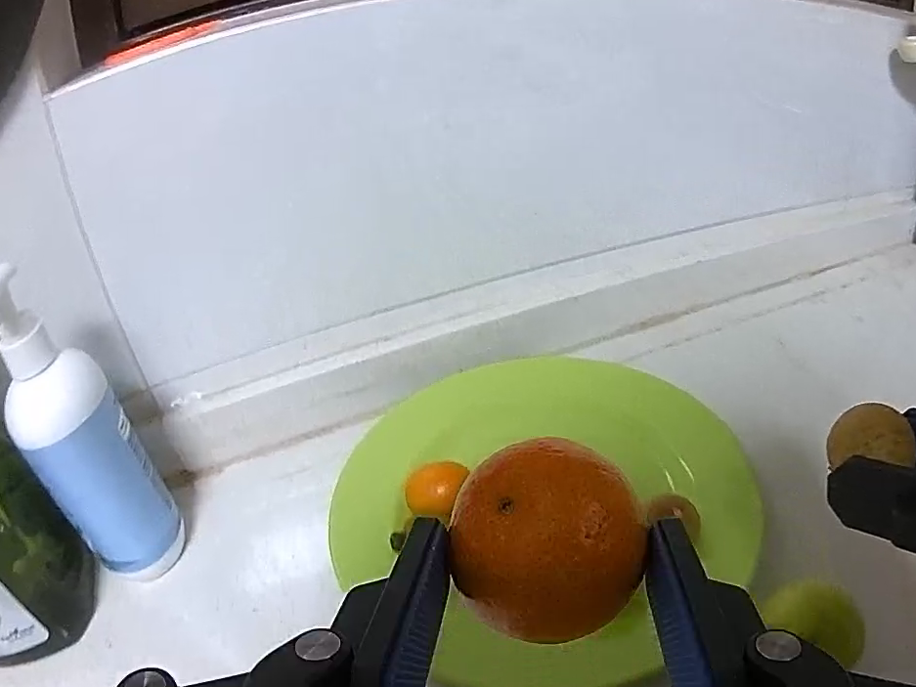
Prompt: Is the measured width of the large orange at [545, 526] below 0.08 m? True or false?
Response: true

Prompt: For a robot that picked up the small orange at [436, 482], which way would it carry it to reach the green plate at [637, 419], left or right in the frame?
Response: right

Prompt: Looking at the green plate at [637, 419], would the large orange at [545, 526] have to come closer to the camera or go farther from it to end up there?
Response: farther

Prompt: The small orange at [436, 482] is fixed in place. Closer to the camera or farther from it: which way does the large orange at [545, 526] have to go to reach it?
Response: farther

